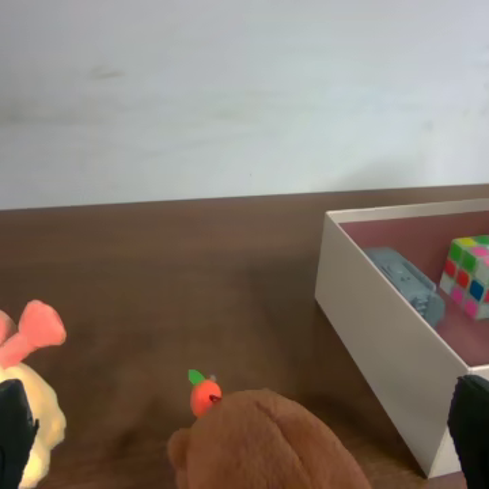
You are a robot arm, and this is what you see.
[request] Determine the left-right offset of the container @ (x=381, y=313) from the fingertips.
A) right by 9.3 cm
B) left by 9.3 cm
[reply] A
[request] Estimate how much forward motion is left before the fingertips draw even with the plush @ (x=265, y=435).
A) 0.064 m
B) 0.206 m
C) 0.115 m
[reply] A
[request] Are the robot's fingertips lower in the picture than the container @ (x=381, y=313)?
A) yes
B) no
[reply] A
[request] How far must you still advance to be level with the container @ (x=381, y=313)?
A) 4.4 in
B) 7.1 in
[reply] B
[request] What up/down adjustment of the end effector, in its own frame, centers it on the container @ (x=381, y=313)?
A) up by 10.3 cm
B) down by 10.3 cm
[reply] B
